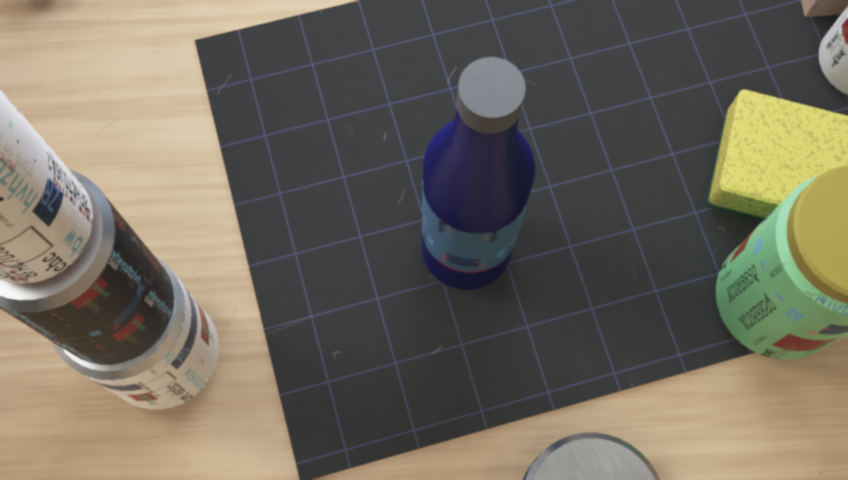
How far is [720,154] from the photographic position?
678 millimetres

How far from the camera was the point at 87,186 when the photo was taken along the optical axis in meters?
0.44

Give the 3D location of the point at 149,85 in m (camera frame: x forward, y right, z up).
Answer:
(0.709, -0.192, 0.108)

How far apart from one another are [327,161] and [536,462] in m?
0.24

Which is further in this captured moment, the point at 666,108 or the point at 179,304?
the point at 666,108

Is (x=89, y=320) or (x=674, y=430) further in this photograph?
(x=674, y=430)

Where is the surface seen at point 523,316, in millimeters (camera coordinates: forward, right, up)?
(656, 64, -50)

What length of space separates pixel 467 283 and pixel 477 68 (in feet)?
0.72

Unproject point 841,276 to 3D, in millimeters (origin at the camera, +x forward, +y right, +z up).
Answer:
(520, 214, -19)

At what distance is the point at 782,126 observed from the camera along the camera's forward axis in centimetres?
66.2

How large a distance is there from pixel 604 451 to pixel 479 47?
11.62 inches

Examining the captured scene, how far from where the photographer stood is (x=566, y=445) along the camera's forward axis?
59.8 centimetres

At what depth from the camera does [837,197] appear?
533 millimetres

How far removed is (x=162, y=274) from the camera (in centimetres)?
52.1

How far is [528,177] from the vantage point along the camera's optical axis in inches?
20.82

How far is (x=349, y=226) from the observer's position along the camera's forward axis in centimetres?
67.5

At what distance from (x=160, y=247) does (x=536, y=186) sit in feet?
0.83

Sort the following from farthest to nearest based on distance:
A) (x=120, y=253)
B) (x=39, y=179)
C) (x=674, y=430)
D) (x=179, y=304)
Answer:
(x=674, y=430)
(x=179, y=304)
(x=120, y=253)
(x=39, y=179)

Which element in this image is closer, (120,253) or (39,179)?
(39,179)

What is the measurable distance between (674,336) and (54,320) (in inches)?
15.25

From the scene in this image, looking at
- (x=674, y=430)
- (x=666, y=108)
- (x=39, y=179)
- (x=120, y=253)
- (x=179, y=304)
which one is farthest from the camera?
(x=666, y=108)

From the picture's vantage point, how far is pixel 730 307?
63.1cm

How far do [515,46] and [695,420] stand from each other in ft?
0.93
